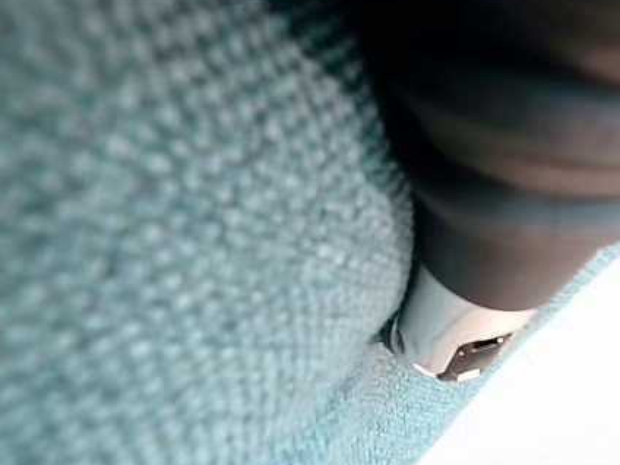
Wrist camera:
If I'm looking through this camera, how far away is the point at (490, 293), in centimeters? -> approx. 7.3 centimeters
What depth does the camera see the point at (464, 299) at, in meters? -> approx. 0.076 meters
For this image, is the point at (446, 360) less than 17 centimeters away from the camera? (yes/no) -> yes
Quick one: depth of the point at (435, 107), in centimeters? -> approx. 6.1 centimeters
